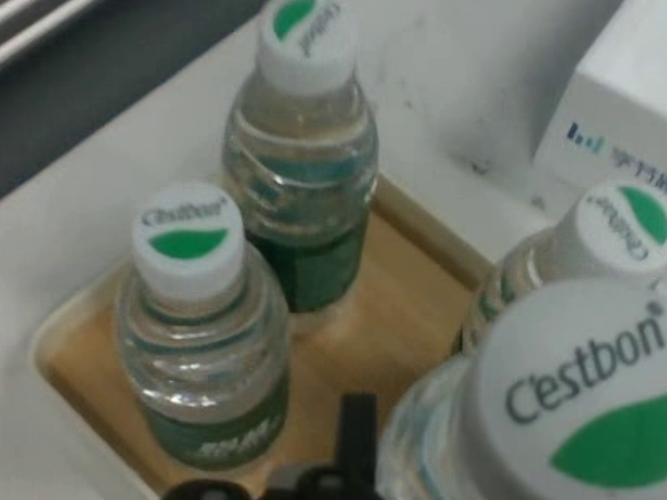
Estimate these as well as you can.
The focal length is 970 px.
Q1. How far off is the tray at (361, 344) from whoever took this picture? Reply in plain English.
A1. About 45.4 centimetres from the camera.

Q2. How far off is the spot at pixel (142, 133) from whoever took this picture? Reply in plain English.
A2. About 50.0 centimetres from the camera.

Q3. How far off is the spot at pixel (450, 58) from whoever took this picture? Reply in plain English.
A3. About 53.4 centimetres from the camera.

